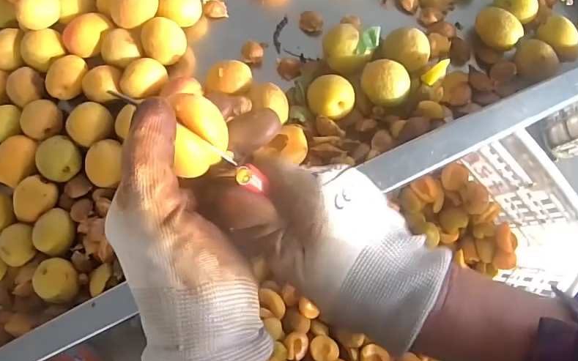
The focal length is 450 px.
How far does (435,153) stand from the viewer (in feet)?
1.078

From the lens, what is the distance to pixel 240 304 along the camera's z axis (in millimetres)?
214

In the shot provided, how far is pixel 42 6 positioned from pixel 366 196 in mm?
339

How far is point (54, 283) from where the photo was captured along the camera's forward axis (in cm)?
32.6

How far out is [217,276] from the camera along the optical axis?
206 mm

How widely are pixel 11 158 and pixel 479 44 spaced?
1.467 feet

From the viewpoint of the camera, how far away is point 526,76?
1.221 feet

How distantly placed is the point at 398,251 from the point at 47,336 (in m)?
0.273

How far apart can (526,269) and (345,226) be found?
56.6cm

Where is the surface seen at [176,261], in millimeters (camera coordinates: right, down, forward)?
(-50, 35, 193)

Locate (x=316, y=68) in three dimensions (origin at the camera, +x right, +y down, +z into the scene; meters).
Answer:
(0.025, -0.098, 0.384)

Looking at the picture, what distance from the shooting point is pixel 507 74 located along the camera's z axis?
1.229 ft

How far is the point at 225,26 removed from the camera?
411mm

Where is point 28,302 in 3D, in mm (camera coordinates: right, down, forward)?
(-234, 102, 345)

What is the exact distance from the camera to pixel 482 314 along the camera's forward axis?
227mm

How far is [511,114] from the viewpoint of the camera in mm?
337

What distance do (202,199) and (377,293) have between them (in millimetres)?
108
